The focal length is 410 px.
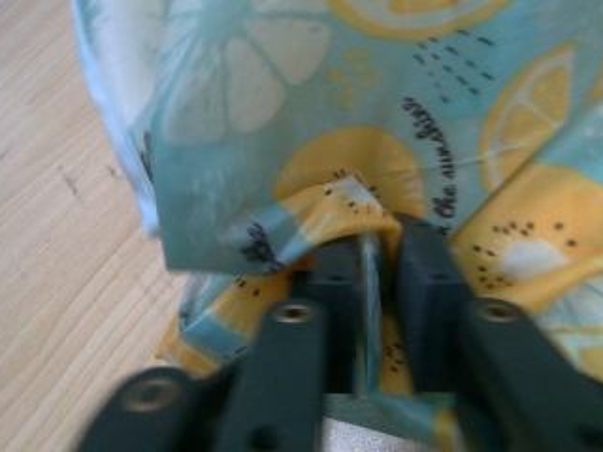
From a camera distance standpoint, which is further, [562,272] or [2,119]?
[2,119]

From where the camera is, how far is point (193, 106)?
0.084 m

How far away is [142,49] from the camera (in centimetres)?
9.3

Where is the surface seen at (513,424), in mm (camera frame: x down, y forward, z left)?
(25, 49, -27)

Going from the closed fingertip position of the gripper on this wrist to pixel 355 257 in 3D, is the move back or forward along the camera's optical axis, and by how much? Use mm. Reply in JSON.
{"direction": "back", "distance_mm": 26}

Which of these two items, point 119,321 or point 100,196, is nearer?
point 119,321

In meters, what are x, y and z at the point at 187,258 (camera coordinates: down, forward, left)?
(0.007, 0.093, 0.025)

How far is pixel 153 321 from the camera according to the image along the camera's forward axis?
0.531 ft

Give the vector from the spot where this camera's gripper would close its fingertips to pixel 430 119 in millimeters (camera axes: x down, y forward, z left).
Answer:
(-39, 4, -20)

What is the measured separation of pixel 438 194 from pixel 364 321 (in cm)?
3.9

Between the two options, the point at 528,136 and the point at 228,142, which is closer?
the point at 228,142

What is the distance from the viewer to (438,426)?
0.265 ft

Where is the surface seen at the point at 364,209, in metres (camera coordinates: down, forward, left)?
(-0.004, 0.094, -0.015)

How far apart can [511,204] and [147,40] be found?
0.094 metres

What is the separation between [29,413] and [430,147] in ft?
0.589

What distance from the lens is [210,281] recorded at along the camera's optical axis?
102 mm

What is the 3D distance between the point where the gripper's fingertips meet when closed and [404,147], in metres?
0.033

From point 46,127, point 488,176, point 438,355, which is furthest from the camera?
point 46,127

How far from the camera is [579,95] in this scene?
11.0 centimetres

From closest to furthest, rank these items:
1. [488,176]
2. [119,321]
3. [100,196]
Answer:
[488,176] → [119,321] → [100,196]

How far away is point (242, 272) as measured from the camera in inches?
3.72

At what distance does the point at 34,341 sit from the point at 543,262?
19.7 centimetres

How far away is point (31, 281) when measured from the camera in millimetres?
200

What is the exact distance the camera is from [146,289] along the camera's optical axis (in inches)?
6.72

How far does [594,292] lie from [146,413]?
0.095 meters

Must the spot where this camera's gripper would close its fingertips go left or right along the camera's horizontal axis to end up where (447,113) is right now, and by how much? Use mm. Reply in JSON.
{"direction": "right", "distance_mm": 25}

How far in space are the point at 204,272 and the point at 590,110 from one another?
0.373 ft
